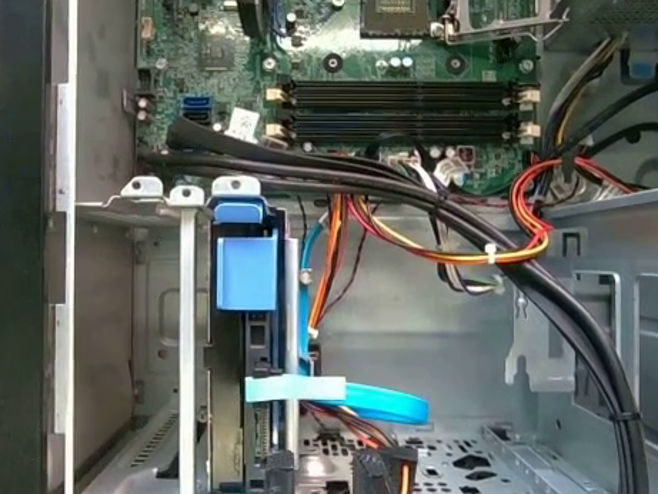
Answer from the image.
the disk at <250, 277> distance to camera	20.3 cm
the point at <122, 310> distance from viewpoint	32.6 cm
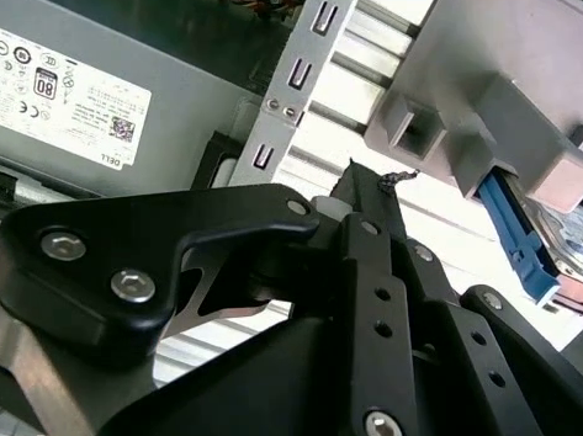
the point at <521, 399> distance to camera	7.8 cm
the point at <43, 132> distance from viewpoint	22.2 cm
